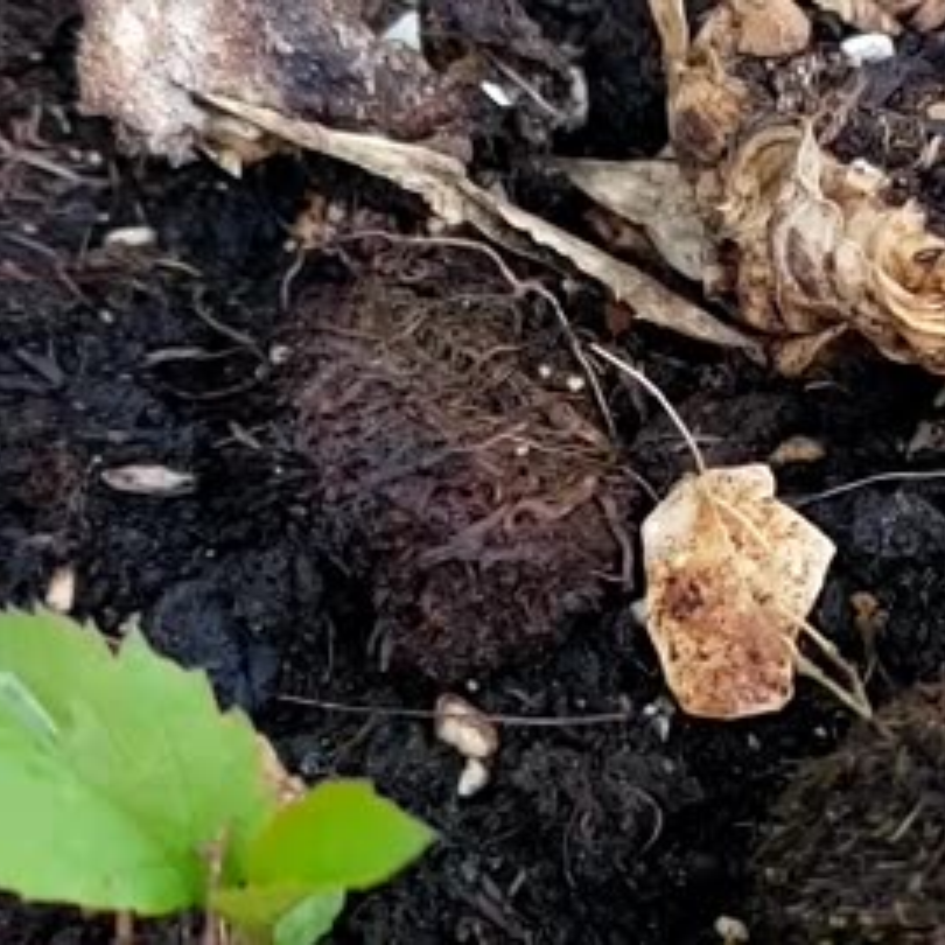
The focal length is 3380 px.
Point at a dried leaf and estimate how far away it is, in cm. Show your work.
Pixel: (495, 215)
Opposite edges: (208, 96), (754, 348)
Size in the image = sqrt((754 - 208)**2 + (348 - 96)**2) = 601 px
Physical size ~ 6.1 cm
Depth = focal length * physical size / size in the image = 3380 * 6.1 / 601 = 34.3 cm
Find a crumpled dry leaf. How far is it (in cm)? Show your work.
Pixel: (729, 589)
Opposite edges: (729, 715), (733, 470)
Size in the image = sqrt((733 - 729)**2 + (715 - 470)**2) = 245 px
Physical size ~ 2.3 cm
Depth = focal length * physical size / size in the image = 3380 * 2.3 / 245 = 31.7 cm
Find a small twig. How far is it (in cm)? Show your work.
Pixel: (474, 715)
Opposite edges: (278, 701), (631, 719)
Size in the image = sqrt((631 - 278)**2 + (719 - 701)**2) = 353 px
Physical size ~ 3.4 cm
Depth = focal length * physical size / size in the image = 3380 * 3.4 / 353 = 32.6 cm
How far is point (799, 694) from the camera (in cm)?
32.5
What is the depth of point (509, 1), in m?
0.355
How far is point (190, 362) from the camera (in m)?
0.344
